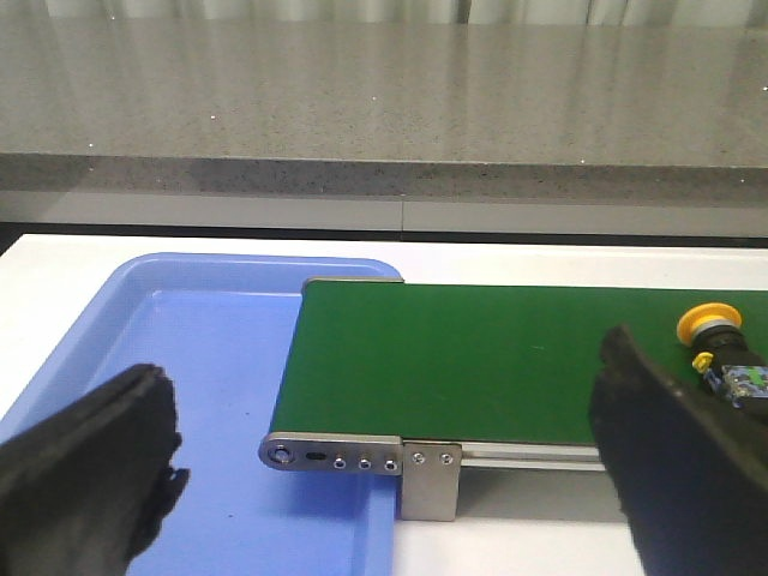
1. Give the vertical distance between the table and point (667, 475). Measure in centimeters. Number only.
26.2
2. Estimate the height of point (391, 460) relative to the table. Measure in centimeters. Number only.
5.6
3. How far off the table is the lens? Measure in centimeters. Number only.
33.1
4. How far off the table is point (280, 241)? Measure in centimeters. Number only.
0.0
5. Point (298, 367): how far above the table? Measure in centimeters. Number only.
6.4
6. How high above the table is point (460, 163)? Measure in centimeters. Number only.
8.8
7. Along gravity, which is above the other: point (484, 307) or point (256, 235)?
point (484, 307)
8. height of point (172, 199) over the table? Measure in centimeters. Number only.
4.2
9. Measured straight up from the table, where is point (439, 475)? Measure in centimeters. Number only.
4.1
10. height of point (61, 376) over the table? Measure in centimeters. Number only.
2.6
